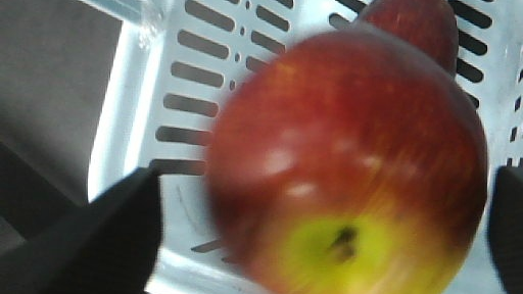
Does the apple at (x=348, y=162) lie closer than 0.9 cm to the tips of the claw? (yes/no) no
